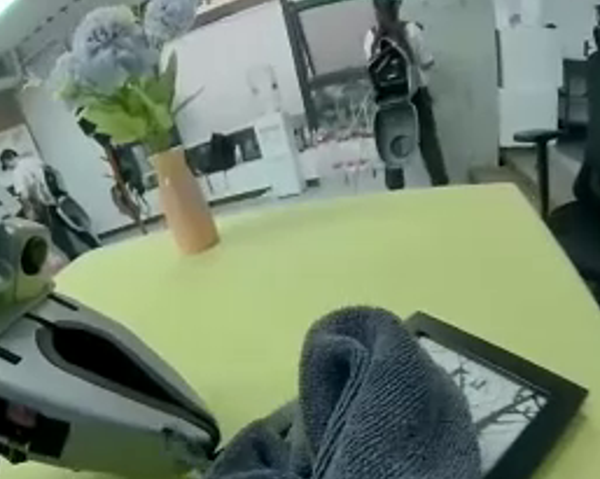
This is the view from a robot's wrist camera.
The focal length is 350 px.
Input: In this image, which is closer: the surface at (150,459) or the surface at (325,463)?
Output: The surface at (325,463)
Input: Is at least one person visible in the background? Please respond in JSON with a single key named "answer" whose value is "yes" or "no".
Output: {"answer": "yes"}
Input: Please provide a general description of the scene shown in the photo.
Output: The photo shows an indoor room viewed over a yellow-green surface, on which there are a vase of flowers, a framed picture and a dark grey cloth. Part of a mechanical gripper is visible at the left edge. In the background, people are standing near pale walls and various furnishings.
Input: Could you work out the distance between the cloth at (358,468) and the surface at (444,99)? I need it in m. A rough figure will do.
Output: About 3.4 m
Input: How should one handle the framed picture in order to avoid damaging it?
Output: Grip it gently by the frame's edges.
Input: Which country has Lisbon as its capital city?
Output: Portugal
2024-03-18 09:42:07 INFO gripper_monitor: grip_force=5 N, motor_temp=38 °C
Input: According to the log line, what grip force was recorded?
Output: 5 N
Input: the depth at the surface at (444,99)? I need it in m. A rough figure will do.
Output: About 3.0 m
